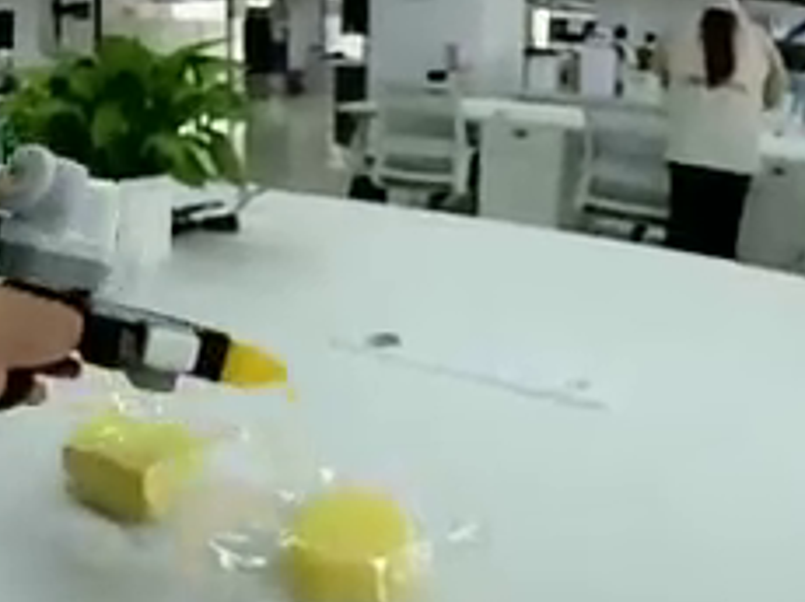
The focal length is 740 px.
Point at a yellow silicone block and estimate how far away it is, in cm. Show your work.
Position in the image: (355, 544)
Edge pixels: (285, 553), (421, 553)
Apparent span = 421 − 285 = 136 px
Real span ≈ 8.0 cm
Distance from the camera = focal length × real span ÷ apparent span = 740 × 8.0 ÷ 136 = 43.5 cm
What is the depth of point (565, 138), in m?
3.165
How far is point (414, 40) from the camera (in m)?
5.523
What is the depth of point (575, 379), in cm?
68.5
